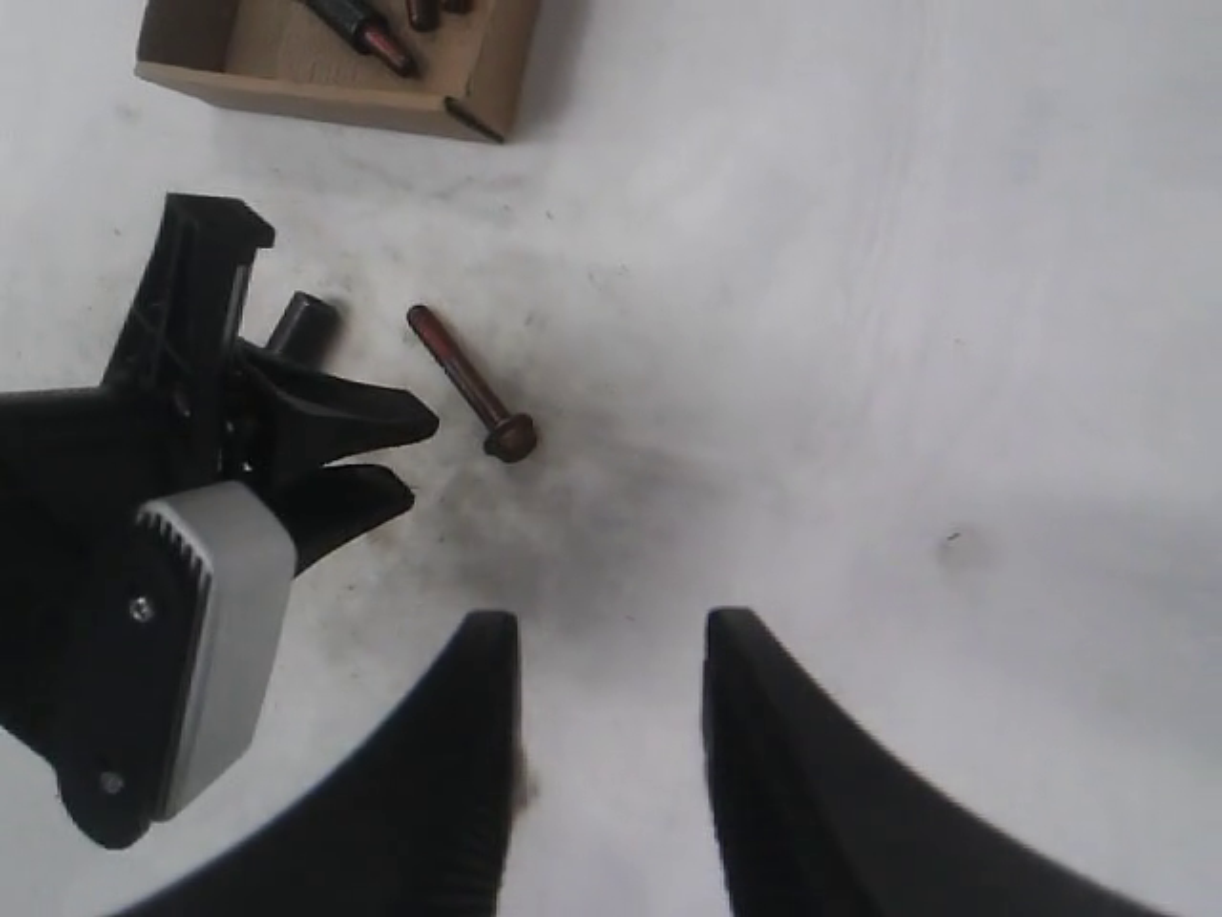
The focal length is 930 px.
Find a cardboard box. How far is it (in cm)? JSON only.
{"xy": [478, 86], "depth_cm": 32.4}
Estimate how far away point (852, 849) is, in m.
0.068
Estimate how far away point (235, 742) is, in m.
0.186
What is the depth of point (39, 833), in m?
0.411
